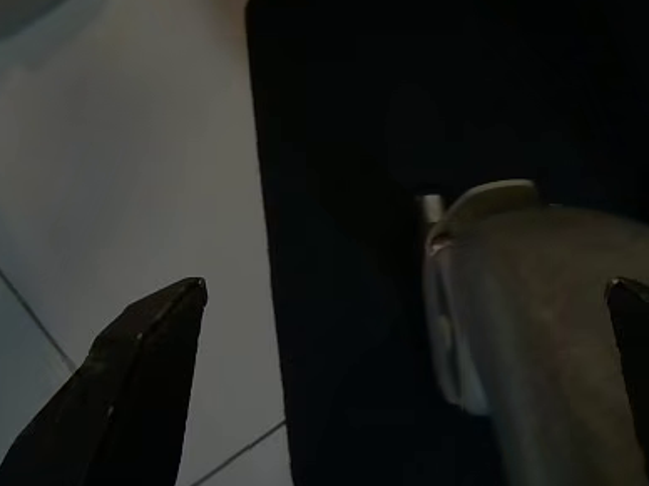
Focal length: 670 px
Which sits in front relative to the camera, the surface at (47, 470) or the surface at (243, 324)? The surface at (47, 470).
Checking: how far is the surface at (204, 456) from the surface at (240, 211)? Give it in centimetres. 24.1 centimeters.
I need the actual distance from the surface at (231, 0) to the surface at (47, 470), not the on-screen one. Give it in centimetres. 57.1 centimeters.
